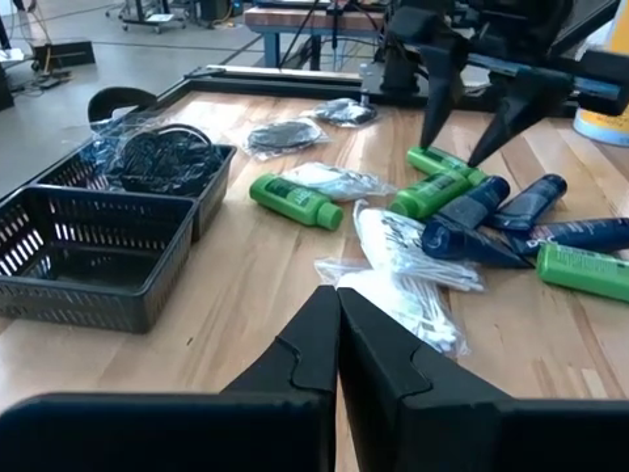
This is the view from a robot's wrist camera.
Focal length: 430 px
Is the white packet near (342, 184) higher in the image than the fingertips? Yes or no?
Yes.
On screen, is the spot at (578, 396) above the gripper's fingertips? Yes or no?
No.
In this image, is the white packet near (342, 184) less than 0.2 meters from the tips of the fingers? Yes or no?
No.
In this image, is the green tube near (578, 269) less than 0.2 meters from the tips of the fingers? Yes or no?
No.
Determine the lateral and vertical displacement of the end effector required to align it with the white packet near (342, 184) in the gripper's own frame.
0.038 meters right, then 0.042 meters down.
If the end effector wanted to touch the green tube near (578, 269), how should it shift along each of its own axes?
0.213 meters right, then 0.081 meters down, then 0.209 meters forward.
